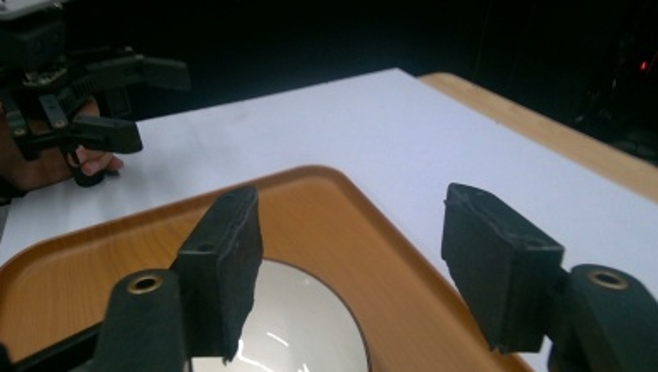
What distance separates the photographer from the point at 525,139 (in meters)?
0.41

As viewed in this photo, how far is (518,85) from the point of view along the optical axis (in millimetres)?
1451

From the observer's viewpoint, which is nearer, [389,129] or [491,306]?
[491,306]

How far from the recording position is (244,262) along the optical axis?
0.265 ft

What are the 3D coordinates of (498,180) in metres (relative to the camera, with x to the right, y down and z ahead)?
(0.159, -0.006, 0.349)

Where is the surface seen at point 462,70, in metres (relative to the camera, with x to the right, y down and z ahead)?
(0.513, -0.446, 1.427)

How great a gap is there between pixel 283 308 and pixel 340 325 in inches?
1.06

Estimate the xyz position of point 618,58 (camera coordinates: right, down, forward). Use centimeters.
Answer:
(116.0, -51.3, 149.6)

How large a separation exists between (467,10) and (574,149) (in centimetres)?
106.0

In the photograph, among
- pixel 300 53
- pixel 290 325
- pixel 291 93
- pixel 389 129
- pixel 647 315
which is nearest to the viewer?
pixel 647 315

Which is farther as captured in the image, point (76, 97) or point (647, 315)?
point (76, 97)

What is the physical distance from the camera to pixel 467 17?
1.31 m

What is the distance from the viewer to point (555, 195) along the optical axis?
33.0 centimetres

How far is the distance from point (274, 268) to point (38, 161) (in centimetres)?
28.2

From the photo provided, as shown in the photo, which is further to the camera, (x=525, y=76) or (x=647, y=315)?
(x=525, y=76)

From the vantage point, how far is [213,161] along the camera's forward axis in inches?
14.68

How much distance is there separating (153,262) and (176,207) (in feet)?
0.17

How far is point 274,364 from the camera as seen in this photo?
143mm

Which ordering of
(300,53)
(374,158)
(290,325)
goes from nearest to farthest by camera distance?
(290,325), (374,158), (300,53)

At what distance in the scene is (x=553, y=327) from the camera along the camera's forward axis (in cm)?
6.9

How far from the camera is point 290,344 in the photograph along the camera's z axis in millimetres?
150

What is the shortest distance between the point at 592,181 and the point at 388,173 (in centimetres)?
18.8

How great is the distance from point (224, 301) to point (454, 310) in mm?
194
